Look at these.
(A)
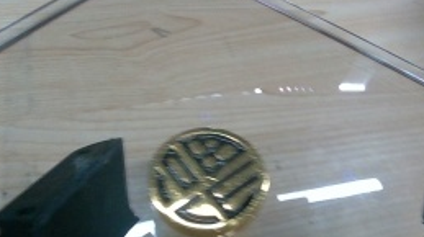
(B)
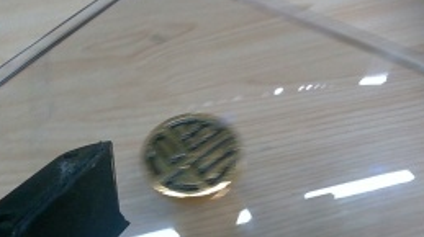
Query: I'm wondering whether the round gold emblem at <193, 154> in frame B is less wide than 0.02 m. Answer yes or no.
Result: No
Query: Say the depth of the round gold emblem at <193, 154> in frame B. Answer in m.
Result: ~0.118 m
